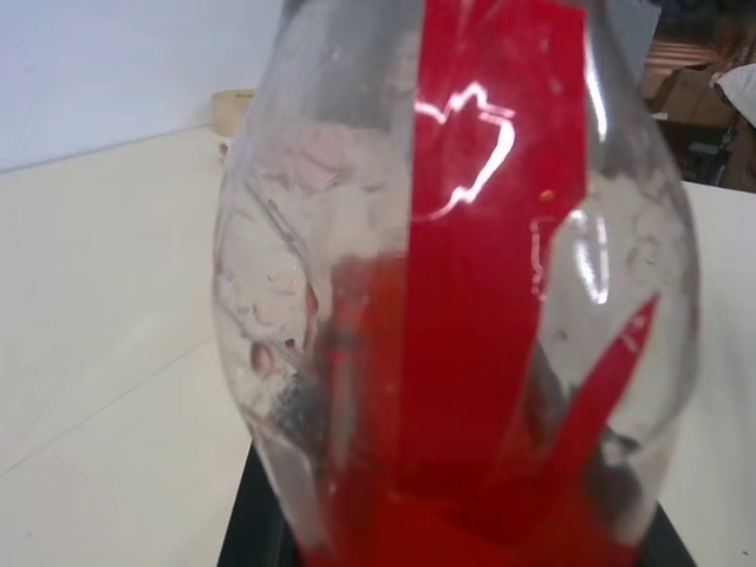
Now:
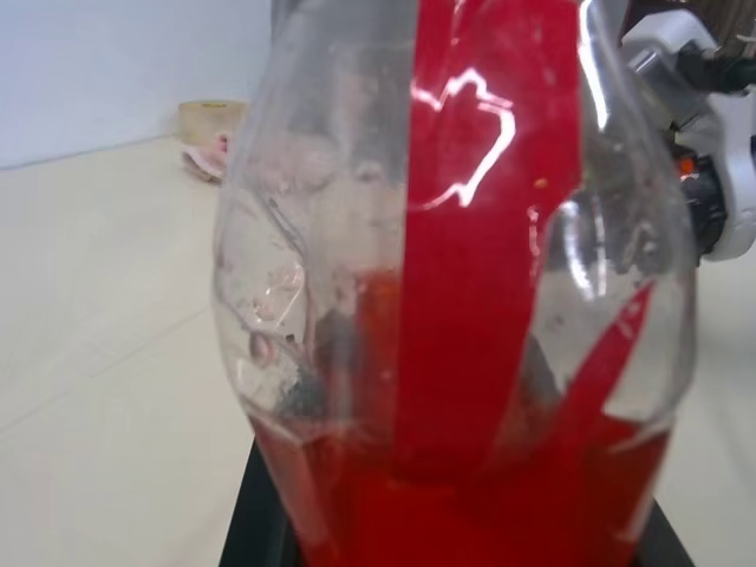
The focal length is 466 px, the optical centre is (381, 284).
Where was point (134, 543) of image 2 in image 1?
[195, 522]
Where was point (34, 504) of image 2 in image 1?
[102, 483]
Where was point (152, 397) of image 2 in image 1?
[203, 383]
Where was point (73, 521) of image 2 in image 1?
[138, 500]
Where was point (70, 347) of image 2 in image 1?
[123, 335]
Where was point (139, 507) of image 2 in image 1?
[198, 488]
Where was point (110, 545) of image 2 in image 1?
[173, 523]
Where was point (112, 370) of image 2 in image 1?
[164, 357]
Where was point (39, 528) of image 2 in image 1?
[108, 505]
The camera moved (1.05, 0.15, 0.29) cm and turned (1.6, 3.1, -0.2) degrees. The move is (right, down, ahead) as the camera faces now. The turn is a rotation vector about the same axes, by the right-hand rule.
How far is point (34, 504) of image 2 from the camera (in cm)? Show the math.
Match in image 1: (102, 483)
Lens distortion: too large to triangulate
Depth by eye ≈ 19.6 cm
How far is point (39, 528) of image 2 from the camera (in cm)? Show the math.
Match in image 1: (108, 505)
Lens distortion: too large to triangulate
Depth by eye ≈ 18.8 cm
